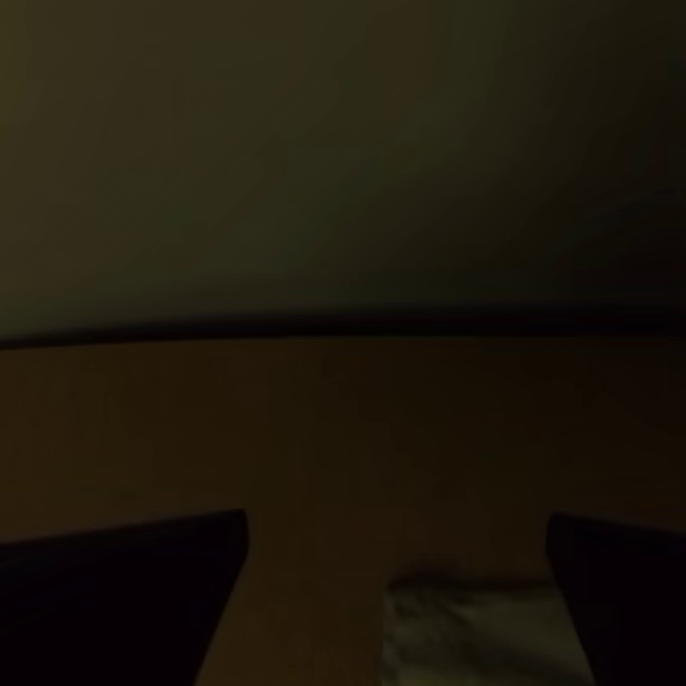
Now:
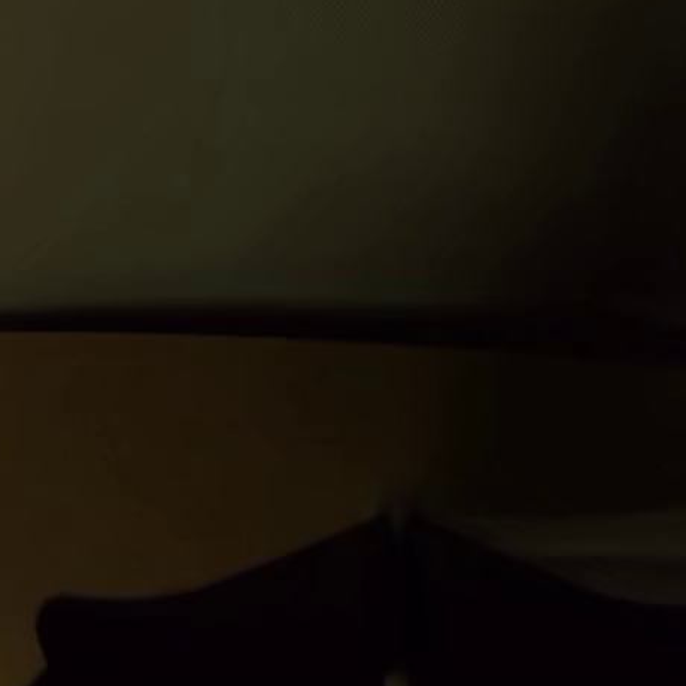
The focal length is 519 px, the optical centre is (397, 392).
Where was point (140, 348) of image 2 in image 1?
[185, 352]
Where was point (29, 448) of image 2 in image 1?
[92, 437]
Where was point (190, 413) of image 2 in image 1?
[229, 399]
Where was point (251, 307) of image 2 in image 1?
[273, 317]
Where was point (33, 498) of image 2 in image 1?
[97, 477]
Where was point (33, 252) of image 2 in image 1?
[89, 280]
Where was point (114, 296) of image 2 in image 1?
[158, 314]
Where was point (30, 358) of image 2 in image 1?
[89, 367]
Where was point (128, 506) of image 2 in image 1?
[180, 475]
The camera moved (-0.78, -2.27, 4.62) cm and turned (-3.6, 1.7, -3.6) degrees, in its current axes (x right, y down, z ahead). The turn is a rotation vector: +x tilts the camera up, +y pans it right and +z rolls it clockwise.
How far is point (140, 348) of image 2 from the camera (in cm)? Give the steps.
In image 1: (185, 352)
Lens distortion: too large to triangulate
Depth: about 17.9 cm
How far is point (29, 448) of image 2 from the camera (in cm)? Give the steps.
In image 1: (92, 437)
Lens distortion: too large to triangulate
Depth: about 16.2 cm
